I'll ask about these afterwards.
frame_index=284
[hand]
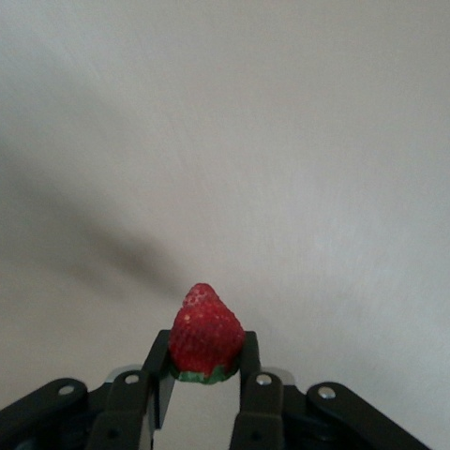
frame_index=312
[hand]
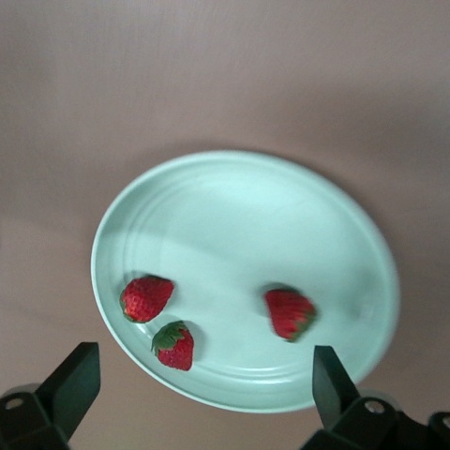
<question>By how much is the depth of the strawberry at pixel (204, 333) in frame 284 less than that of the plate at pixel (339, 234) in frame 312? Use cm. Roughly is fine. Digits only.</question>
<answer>9</answer>
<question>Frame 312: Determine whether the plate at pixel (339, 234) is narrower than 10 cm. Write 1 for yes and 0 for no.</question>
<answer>0</answer>
